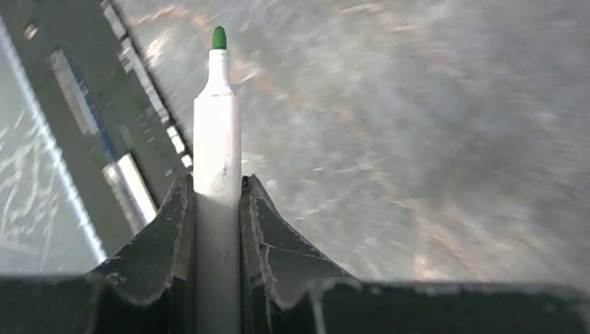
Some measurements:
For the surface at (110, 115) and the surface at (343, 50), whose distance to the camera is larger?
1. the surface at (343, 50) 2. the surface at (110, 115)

2.

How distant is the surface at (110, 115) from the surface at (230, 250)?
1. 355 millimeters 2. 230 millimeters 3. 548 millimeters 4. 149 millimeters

2.

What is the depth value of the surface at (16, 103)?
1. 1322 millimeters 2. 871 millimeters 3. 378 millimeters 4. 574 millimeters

3.

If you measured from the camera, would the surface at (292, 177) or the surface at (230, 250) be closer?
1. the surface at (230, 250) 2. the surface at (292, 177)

1.

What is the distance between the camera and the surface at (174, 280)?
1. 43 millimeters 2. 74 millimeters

2.

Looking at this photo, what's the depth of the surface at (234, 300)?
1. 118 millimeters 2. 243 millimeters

1.

